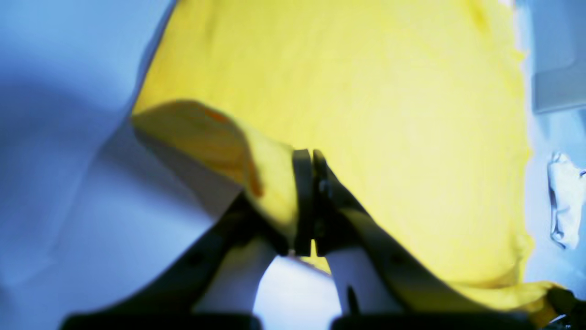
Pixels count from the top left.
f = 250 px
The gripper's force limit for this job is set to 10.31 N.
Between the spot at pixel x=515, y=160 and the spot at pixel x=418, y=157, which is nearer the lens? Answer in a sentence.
Of the spot at pixel x=515, y=160 and the spot at pixel x=418, y=157, the one nearer the lens is the spot at pixel x=418, y=157.
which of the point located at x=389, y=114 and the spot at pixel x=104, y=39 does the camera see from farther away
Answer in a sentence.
Of the point located at x=389, y=114 and the spot at pixel x=104, y=39, the one sitting further away is the point located at x=389, y=114.
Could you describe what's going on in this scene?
A black gripper reaches in from the bottom toward a large piece of yellow fabric spread over a pale bluish surface. Part of the fabric is raised in a fold near the gripper's tips. A crumpled white item and a grey object sit off to the right.
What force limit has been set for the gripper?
10.31 N
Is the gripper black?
Yes, it's black.
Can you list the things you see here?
A large piece of yellow cloth, black gripper fingers, a pale bluish surface, a crumpled white item and a grey edge at the right.
